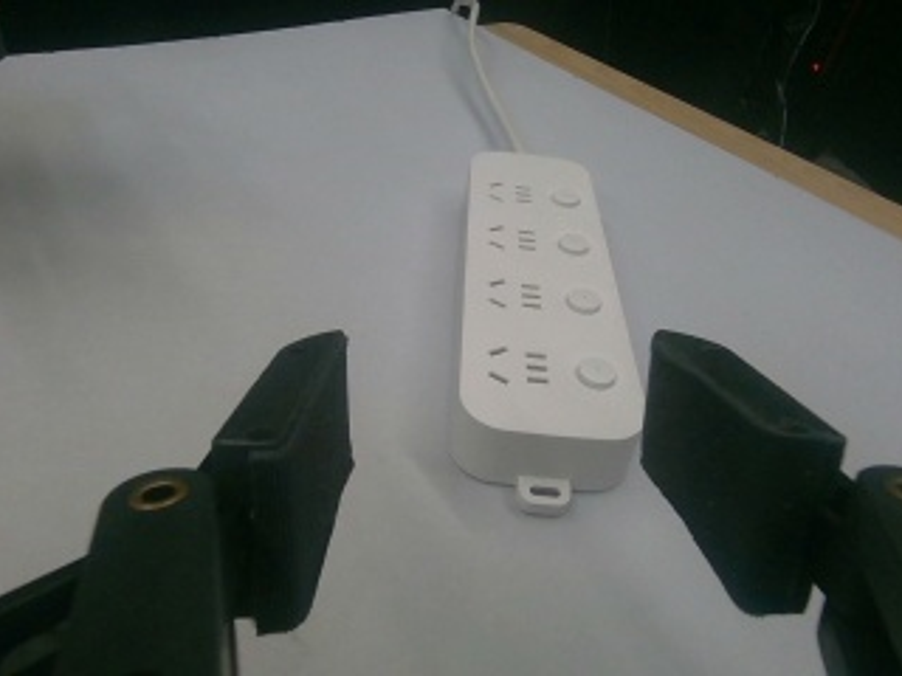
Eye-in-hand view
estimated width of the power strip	6.6 centimeters
